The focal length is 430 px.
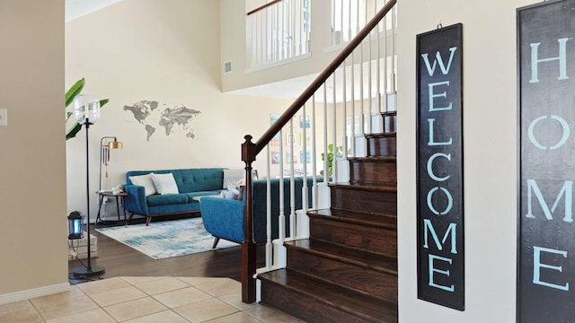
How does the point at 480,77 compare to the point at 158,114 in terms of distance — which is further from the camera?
the point at 158,114

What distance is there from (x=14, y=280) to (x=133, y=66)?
204 inches

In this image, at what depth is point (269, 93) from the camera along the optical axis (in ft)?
28.5

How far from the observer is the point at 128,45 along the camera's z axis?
7496 millimetres

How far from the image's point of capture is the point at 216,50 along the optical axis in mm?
8703

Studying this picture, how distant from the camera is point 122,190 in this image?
6.91 metres

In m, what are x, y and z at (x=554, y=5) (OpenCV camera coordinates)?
(0.86, -0.50, 1.37)

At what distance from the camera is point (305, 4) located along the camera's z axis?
6977 millimetres

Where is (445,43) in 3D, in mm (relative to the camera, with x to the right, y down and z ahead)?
(620, -464, 1673)

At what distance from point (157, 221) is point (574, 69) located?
21.6ft

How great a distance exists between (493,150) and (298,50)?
5.90 metres

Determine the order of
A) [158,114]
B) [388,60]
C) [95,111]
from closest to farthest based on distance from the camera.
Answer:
[95,111], [388,60], [158,114]

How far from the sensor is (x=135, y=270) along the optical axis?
3.96m

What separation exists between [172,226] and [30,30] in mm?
3793

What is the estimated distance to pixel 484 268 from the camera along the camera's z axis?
63.2 inches

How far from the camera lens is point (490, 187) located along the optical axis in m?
1.57

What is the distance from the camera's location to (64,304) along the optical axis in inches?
119

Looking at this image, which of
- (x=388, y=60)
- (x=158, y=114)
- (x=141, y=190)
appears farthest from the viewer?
(x=158, y=114)

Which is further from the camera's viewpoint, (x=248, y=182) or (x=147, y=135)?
(x=147, y=135)

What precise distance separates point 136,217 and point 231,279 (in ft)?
14.5

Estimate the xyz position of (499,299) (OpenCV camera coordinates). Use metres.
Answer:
(0.78, 0.51, 1.57)

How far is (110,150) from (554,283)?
7.05 m

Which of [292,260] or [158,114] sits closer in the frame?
[292,260]
